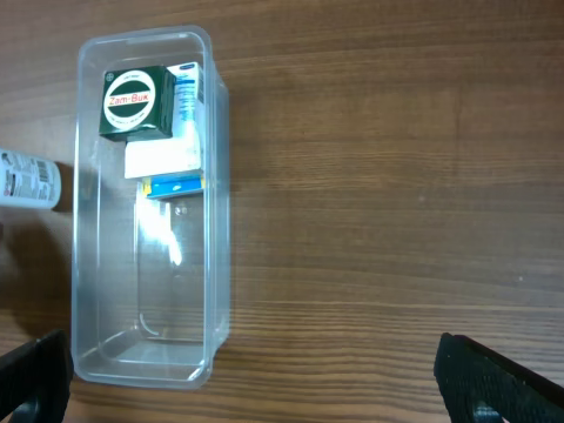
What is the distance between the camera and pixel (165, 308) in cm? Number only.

42.4

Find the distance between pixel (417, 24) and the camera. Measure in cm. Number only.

40.9

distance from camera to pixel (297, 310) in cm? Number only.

40.5

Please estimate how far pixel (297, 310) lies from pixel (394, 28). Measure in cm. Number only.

31.8

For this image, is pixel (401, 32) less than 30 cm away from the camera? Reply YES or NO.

NO

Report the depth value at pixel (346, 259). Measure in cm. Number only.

40.2

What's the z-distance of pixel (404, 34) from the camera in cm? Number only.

41.0

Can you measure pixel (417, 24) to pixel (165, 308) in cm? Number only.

41.4

